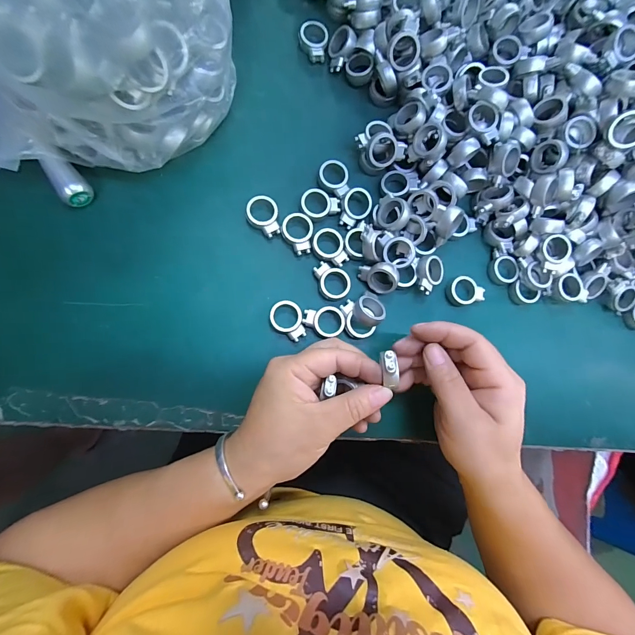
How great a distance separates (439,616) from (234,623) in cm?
12.0

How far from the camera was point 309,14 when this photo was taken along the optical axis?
0.309 metres

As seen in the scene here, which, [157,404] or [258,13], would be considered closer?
[157,404]

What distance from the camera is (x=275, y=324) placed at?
0.858ft

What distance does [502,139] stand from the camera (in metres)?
0.284

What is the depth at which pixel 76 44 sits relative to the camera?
17.0 centimetres

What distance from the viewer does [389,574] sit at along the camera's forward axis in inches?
7.77

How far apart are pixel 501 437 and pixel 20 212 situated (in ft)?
1.225

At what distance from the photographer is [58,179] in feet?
0.790

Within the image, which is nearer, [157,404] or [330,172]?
[157,404]

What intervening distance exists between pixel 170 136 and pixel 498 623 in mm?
377

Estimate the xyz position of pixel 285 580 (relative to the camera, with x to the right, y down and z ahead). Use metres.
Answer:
(-0.018, 0.149, 0.182)

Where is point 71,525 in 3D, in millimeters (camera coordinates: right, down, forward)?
(-164, 139, 217)

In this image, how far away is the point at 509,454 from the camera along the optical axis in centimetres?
20.9

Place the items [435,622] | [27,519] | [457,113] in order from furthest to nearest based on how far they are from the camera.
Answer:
[457,113] > [27,519] > [435,622]

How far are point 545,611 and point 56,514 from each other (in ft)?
1.173

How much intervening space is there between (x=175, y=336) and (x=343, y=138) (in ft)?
0.728

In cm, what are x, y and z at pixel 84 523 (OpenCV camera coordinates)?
(-15.6, 13.8, 21.7)

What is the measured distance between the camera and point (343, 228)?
0.287 m

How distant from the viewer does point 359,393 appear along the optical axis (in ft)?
0.701

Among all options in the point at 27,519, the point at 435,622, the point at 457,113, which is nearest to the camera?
the point at 435,622

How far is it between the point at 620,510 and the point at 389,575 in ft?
3.722

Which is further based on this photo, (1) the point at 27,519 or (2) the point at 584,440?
(2) the point at 584,440
